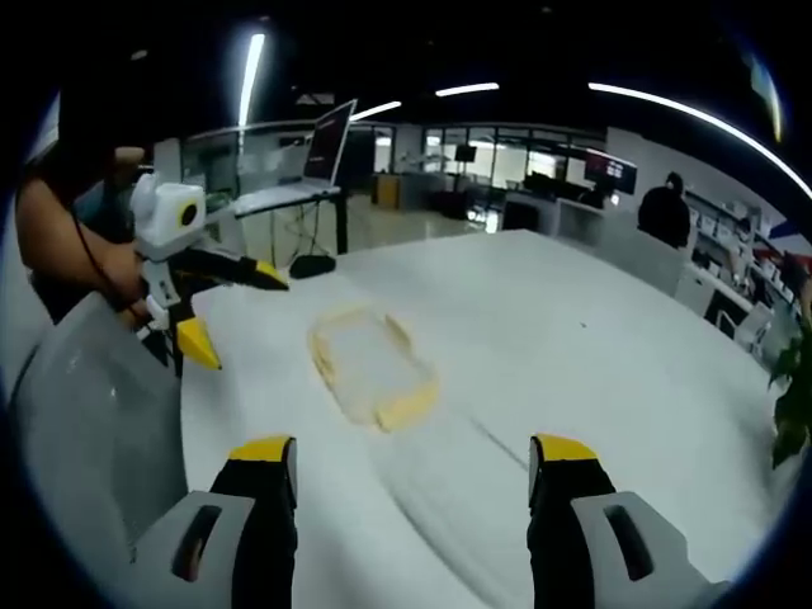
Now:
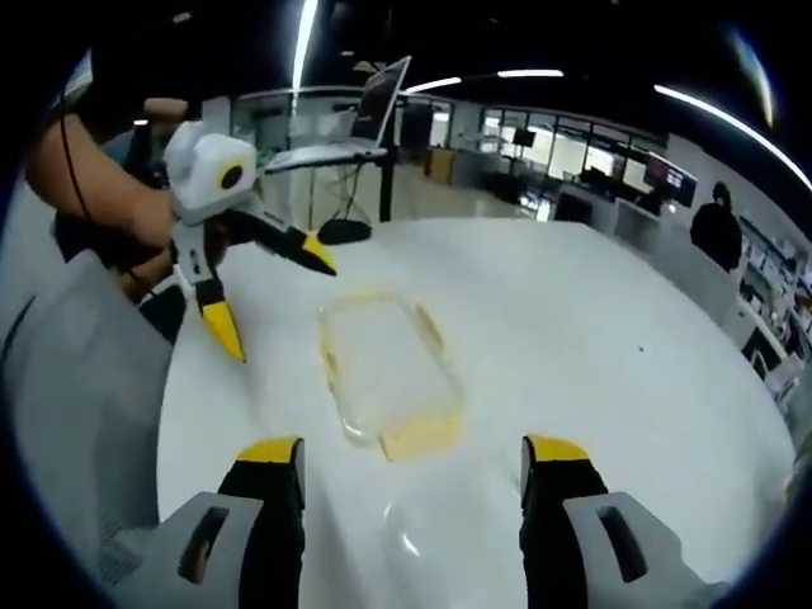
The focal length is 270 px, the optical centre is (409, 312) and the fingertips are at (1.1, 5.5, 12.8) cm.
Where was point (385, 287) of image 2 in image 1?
[356, 306]
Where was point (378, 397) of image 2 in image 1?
[367, 388]
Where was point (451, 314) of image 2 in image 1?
[417, 321]
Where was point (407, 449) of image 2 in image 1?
[399, 422]
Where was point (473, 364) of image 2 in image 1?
[439, 355]
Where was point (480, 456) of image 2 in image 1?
[458, 420]
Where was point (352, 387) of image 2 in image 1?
[343, 383]
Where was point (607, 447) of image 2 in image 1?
[576, 414]
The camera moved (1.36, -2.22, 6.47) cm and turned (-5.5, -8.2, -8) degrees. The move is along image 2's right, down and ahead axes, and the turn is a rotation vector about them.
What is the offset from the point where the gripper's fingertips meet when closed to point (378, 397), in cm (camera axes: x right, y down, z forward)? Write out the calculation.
In image 1: (367, 388)
Lens distortion: small
Corrected for the turn = (367, 388) rotated by (5.5, 8.2, 8) degrees = (398, 356)
Shift in y = 356 - 397 = -41 px
Pixels from centre = 356 - 312 = 44 px
Depth = (focal length * move down - pixels from centre * move ahead) / shift = (270 * (-2.22) - 44 * 6.47) / (-41) = (-599.4 - 284.68) / (-41) = -884.08 / (-41) = 21.6 cm
Right of the camera: about -2.5 cm
Down from the camera: about 7.1 cm
Offset = (right, down, depth) - fingertips = (-2.5, 7.1, 21.6) - (1.1, 5.5, 12.8) = (-3.6, 1.6, 8.8) cm
Is that point where the fingertips would close? no
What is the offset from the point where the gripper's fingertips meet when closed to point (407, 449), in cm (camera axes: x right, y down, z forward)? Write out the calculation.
In image 1: (399, 422)
Lens distortion: too large to triangulate
Depth by eye: about 18.2 cm
Right of the camera: about -0.1 cm
Down from the camera: about 10.2 cm
Offset = (right, down, depth) - fingertips = (-0.1, 10.2, 18.2) - (1.1, 5.5, 12.8) = (-1.2, 4.7, 5.4) cm
Is that point where the fingertips would close? no
